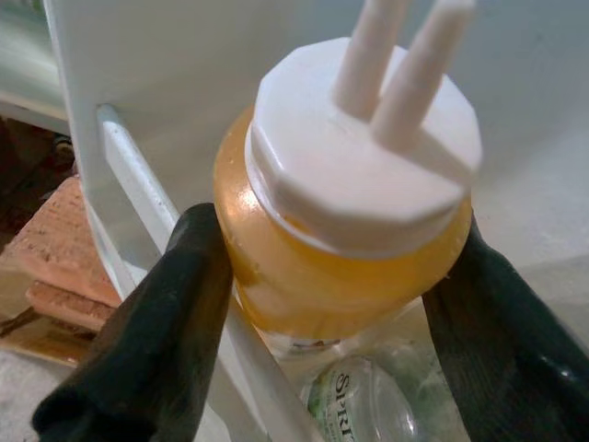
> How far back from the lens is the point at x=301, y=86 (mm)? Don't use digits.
Sixty-two millimetres.
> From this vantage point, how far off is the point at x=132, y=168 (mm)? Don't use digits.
One hundred thirty millimetres.
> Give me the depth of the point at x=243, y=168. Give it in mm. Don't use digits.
Sixty-six millimetres.
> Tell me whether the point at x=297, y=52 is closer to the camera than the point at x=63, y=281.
Yes.
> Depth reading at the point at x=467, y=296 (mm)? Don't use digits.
Sixty-nine millimetres.
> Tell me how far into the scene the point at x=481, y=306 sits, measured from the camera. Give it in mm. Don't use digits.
Sixty-six millimetres.
